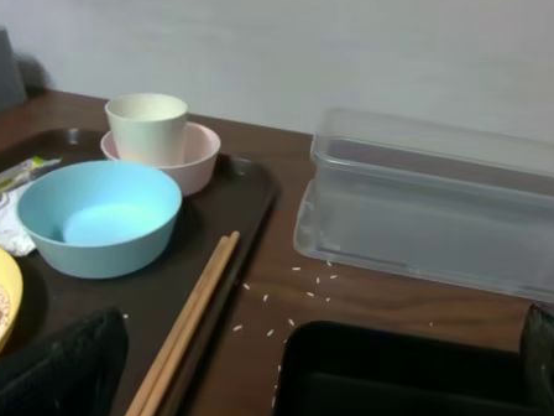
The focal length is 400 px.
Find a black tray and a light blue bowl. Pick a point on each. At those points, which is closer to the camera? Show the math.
Black tray: at (228, 208), depth: about 41.6 cm
Light blue bowl: at (99, 208), depth: about 36.1 cm
Depths: 36.1 < 41.6
Answer: light blue bowl
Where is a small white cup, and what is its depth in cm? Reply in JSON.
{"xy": [140, 141], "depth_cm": 37.4}
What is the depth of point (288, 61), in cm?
57.3
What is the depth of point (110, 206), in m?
0.366
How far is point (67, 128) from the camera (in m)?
0.529
